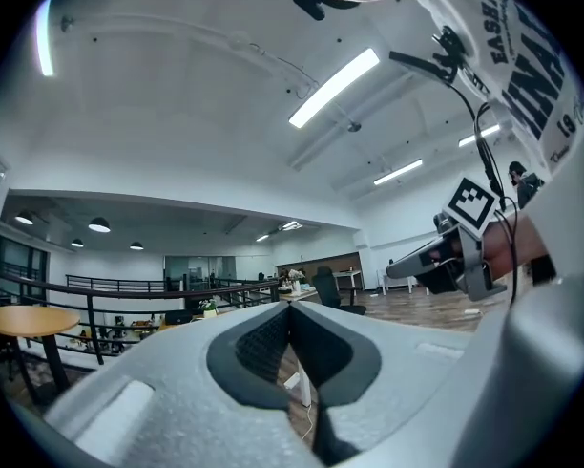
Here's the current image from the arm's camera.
From where the camera is, is pixel (368, 308) the more distant one compared to pixel (295, 246)? Write 1 for yes and 0 for no. -> 0
From where the camera is, is pixel (303, 290) the more distant one compared to pixel (364, 233)? Write 1 for yes and 0 for no. -> 0
From where the camera is, is pixel (176, 253) the more distant one compared to pixel (409, 154)? Write 1 for yes and 0 for no. -> 1
Give me the range from the camera to pixel (292, 141). Answer in a sentence. -> It's 9 feet away.
What is the Euclidean distance between pixel (303, 290) and pixel (292, 141)? Tell me briefly. -> About 10 feet apart.
